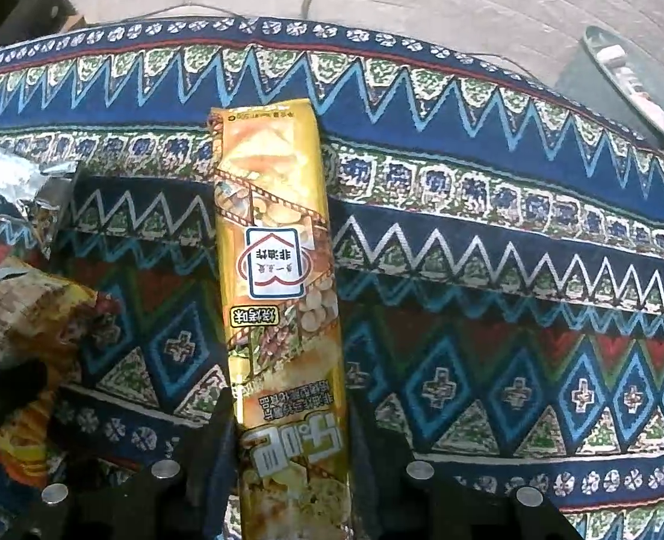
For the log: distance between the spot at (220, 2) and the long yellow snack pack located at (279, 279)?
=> 79.8 centimeters
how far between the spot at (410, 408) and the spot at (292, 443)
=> 5.8 centimeters
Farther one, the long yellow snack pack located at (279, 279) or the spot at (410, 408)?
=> The spot at (410, 408)
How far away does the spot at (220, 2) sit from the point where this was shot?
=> 61.9 centimeters
